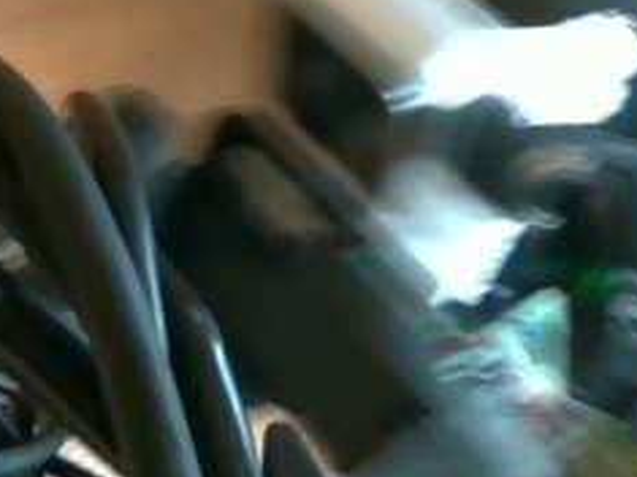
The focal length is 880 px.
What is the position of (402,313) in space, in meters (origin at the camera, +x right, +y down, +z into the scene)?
(0.018, 0.016, 0.194)

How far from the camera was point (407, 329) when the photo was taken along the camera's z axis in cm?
19.2

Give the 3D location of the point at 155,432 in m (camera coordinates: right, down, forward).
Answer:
(-0.013, 0.016, 0.072)

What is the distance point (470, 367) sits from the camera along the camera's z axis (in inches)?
7.60

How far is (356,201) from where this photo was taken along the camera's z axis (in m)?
0.212

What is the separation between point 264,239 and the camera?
20.9 centimetres

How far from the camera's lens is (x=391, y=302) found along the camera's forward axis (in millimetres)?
196

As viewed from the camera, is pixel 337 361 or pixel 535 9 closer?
pixel 337 361

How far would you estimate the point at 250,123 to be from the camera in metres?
0.228

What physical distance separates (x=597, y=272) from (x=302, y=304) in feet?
0.349

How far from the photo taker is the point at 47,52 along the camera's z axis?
0.491 meters

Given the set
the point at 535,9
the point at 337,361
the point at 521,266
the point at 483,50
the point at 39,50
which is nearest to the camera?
the point at 483,50

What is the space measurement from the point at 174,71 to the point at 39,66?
5.84 inches

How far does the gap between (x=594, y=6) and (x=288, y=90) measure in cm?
8.1

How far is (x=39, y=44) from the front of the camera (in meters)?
0.488

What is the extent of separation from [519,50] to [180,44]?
1.645 ft

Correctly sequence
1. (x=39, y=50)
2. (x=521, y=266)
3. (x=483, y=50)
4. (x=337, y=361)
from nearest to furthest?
(x=483, y=50) → (x=337, y=361) → (x=521, y=266) → (x=39, y=50)

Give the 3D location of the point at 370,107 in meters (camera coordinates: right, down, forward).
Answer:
(0.009, -0.025, 0.166)

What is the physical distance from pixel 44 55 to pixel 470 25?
1.251 feet

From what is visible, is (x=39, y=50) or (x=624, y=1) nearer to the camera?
(x=624, y=1)

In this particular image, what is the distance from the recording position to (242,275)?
0.214 m
